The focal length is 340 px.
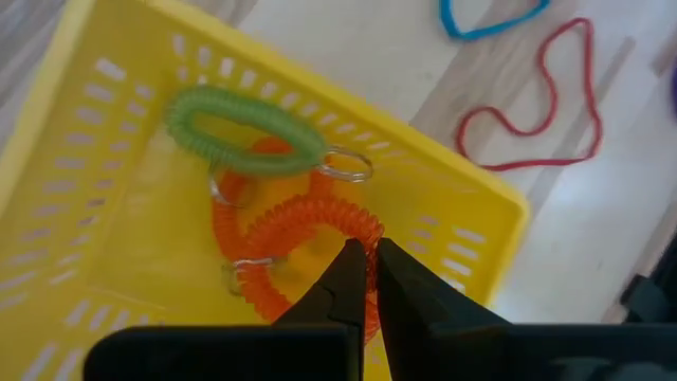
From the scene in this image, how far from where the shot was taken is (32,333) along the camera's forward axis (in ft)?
0.335

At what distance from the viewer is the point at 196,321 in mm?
145

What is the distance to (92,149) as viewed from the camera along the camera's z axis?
0.338ft

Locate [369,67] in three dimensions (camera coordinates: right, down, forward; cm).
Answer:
(1.4, -5.9, 16.1)

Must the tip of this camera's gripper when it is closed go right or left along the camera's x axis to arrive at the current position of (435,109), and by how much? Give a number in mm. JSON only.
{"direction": "right", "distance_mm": 38}

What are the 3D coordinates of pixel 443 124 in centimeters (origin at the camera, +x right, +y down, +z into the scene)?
(5.4, -3.6, 17.8)

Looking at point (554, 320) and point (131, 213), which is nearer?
point (131, 213)

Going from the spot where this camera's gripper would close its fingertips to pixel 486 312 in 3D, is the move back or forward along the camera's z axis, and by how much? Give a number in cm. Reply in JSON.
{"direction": "back", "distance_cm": 4.7}

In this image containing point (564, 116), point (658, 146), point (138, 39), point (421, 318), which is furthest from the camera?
point (658, 146)

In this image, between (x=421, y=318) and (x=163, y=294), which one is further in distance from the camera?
(x=163, y=294)

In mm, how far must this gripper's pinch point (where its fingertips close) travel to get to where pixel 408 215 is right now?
60

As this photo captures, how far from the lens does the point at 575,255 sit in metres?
0.225

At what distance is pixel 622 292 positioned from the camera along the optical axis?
0.246 metres

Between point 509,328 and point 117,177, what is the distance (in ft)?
0.449

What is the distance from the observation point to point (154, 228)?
13.6 centimetres

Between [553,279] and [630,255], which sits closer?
[553,279]

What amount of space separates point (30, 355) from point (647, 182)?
0.344m

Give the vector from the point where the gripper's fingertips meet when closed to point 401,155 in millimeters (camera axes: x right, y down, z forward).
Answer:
(11, -33, 10)

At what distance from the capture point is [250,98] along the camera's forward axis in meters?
0.116

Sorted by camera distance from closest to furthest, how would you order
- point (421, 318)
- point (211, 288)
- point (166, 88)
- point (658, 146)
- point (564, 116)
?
point (421, 318) < point (166, 88) < point (211, 288) < point (564, 116) < point (658, 146)

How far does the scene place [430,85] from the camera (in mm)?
173

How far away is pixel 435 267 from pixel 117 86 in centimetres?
13.4

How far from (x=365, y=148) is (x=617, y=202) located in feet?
0.692

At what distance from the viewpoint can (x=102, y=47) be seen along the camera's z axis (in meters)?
0.086

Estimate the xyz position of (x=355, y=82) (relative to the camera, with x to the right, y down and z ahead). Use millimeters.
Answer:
(7, -52, 160)

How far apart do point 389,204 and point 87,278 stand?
0.125m

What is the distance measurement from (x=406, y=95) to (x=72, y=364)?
0.548 feet
